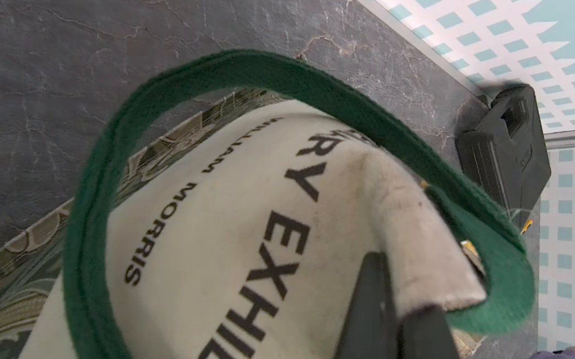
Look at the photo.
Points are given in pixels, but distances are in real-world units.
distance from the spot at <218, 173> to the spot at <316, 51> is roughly 13.0 inches
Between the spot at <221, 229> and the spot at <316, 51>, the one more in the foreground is the spot at <221, 229>.
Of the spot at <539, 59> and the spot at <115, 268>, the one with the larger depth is the spot at <539, 59>.
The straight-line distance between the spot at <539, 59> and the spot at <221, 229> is 22.8 inches.
